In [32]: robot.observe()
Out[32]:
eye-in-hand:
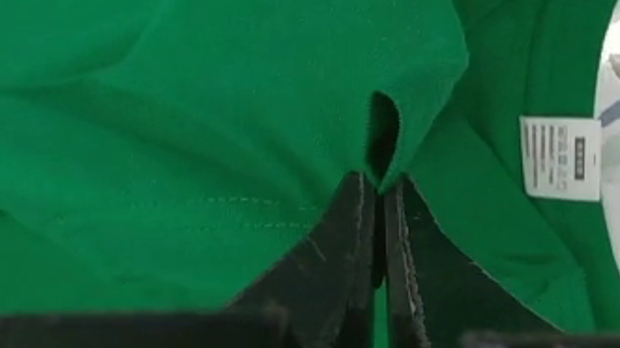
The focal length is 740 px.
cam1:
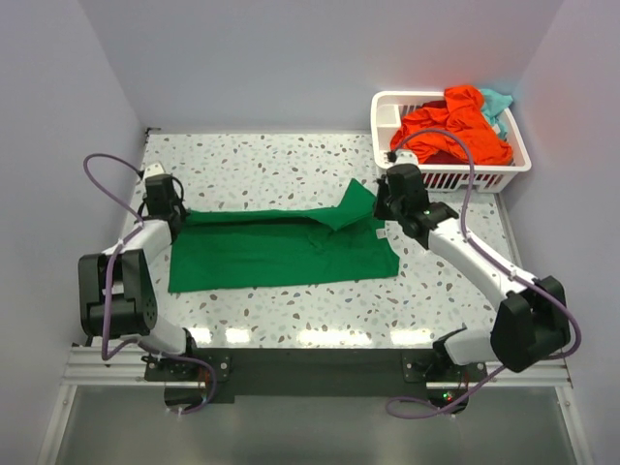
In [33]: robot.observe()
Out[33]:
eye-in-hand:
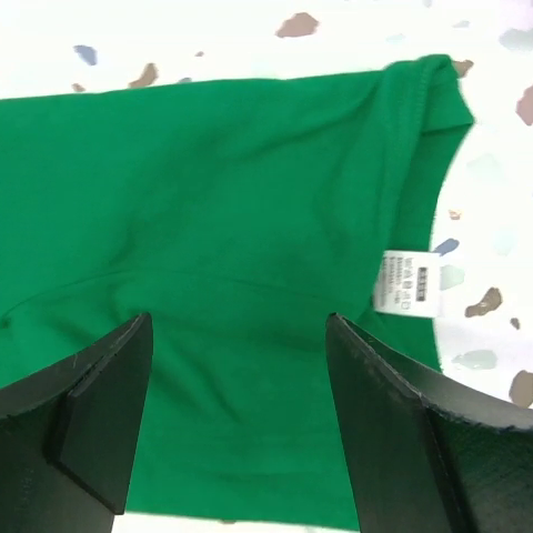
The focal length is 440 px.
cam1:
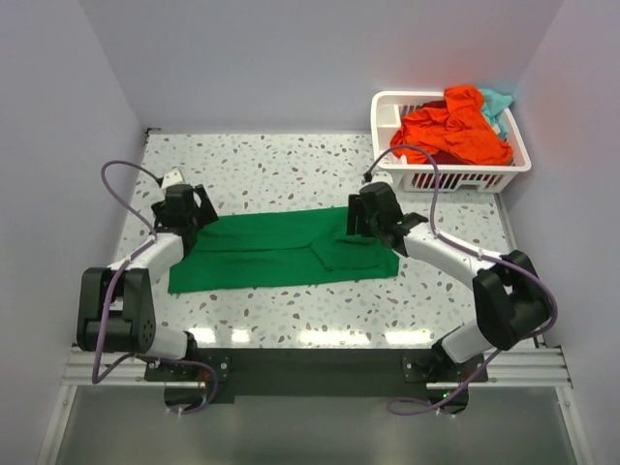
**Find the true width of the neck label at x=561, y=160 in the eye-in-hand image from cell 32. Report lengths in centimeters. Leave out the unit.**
2.9

